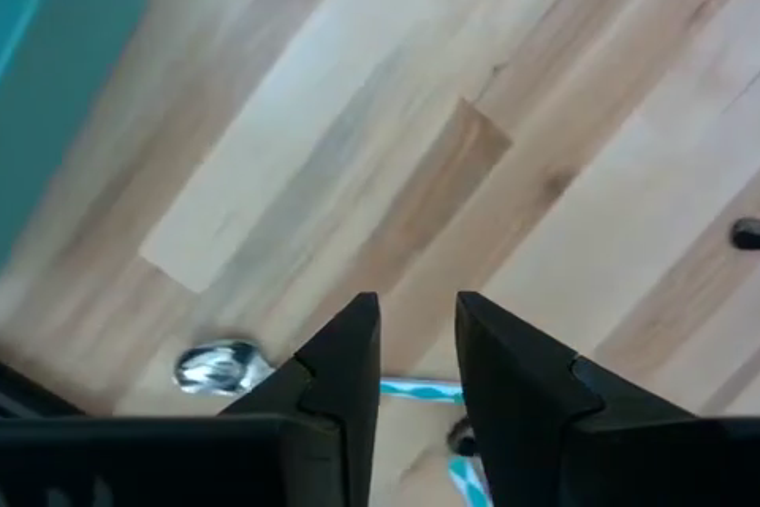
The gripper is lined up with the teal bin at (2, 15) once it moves 20 centimeters to the left and 7 centimeters up.
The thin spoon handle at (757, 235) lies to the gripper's right.
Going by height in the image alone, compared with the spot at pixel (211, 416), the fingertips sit higher.
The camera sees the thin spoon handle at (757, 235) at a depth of 31 centimeters.
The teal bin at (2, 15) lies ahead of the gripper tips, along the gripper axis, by 18 centimeters.
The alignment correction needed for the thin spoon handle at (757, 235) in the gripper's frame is 23 centimeters to the right and 6 centimeters down.
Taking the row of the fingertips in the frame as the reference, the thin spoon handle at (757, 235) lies above it.
